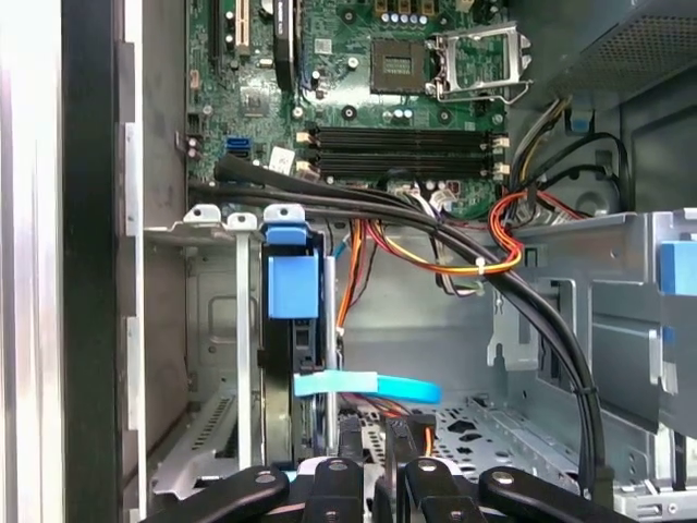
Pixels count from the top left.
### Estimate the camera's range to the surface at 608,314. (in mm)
Estimated at 226 mm.

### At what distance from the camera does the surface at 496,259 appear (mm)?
261 mm or so.

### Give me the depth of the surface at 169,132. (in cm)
28.1 cm or so.

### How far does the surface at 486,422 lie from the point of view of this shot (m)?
0.306 m.

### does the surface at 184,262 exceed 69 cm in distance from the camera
nope

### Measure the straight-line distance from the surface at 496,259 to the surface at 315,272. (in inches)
It's about 5.0 in.

